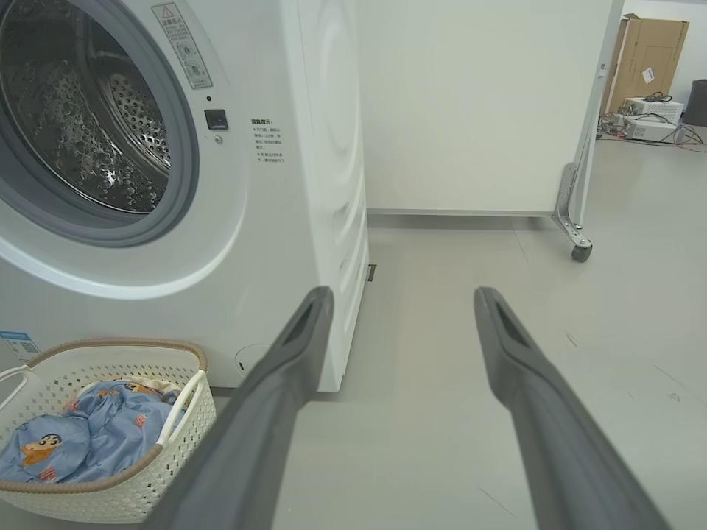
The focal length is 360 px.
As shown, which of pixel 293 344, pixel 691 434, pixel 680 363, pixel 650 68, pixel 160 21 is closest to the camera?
pixel 293 344

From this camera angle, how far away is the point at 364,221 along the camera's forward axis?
35.95 inches

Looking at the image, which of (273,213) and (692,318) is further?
(692,318)

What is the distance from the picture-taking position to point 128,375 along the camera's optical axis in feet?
2.055

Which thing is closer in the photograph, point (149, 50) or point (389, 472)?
point (149, 50)

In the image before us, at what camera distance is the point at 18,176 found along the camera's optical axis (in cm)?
53.2

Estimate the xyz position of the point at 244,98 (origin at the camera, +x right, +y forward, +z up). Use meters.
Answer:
(-0.110, 0.391, 0.168)

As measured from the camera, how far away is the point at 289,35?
367 mm

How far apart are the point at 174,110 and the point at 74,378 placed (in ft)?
1.581

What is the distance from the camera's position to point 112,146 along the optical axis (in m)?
0.767

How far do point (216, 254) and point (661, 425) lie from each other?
0.757 metres

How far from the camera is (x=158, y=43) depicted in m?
0.394

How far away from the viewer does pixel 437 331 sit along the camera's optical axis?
792 millimetres

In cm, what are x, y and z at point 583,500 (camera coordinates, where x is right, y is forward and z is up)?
(3.6, 5.1, -3.7)

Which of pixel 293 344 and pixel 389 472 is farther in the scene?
pixel 389 472

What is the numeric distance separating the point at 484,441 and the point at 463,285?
0.448 metres

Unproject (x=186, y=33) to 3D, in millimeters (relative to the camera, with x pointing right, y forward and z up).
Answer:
(-162, 383, 226)

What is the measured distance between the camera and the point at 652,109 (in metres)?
2.362

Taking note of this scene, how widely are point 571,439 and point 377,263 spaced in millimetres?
992

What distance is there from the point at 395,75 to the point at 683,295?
36.31 inches

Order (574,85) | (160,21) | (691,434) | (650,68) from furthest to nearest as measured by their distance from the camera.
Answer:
1. (650,68)
2. (574,85)
3. (691,434)
4. (160,21)

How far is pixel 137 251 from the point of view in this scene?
1.770 ft

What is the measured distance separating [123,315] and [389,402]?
1.477 feet
